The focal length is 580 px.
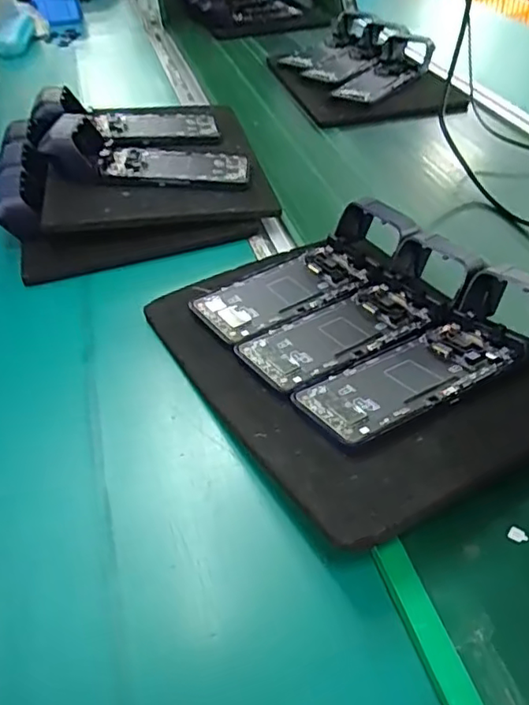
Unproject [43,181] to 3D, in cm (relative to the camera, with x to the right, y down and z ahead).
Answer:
(-23.2, -17.8, 67.3)

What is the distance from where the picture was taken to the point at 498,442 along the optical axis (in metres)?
0.353

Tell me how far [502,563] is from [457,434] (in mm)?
84

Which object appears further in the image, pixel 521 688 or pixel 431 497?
pixel 431 497

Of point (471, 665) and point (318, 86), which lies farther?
point (318, 86)

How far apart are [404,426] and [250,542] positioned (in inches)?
4.96

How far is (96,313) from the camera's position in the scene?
57.3 centimetres

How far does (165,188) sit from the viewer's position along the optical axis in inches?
26.87

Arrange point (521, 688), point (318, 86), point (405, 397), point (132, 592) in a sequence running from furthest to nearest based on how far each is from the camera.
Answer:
point (318, 86)
point (405, 397)
point (132, 592)
point (521, 688)

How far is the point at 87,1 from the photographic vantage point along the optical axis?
4.669 ft

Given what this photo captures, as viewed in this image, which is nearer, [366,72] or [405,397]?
[405,397]

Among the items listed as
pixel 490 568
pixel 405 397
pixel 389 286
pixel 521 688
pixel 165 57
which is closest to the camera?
pixel 521 688

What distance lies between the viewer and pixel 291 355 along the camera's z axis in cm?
46.1

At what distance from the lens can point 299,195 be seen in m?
0.952

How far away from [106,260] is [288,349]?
0.987 feet

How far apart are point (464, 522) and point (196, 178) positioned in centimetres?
49.4

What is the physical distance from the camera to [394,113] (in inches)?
36.32

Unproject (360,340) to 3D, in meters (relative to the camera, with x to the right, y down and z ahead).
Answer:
(0.079, -0.008, 0.470)

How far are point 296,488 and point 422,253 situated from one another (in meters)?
0.284

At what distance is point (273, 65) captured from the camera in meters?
1.074

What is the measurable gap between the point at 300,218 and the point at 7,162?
0.431 metres

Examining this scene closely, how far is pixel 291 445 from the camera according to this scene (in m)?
0.388

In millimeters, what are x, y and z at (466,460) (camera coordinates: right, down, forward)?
(124, 66, 343)
